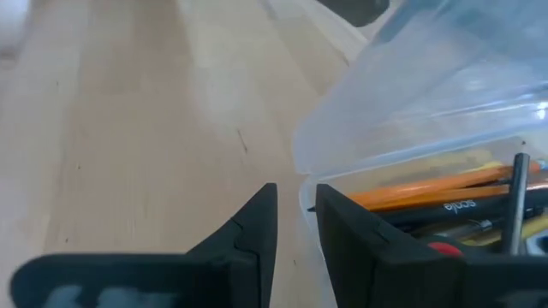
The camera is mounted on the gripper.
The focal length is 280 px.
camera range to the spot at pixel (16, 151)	17.5 centimeters
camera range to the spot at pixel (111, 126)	19.6 centimeters
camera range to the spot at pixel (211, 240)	6.3 centimeters
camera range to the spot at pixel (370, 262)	6.1 centimeters
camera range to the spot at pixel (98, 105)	20.9 centimeters
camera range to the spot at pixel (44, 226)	14.5 centimeters
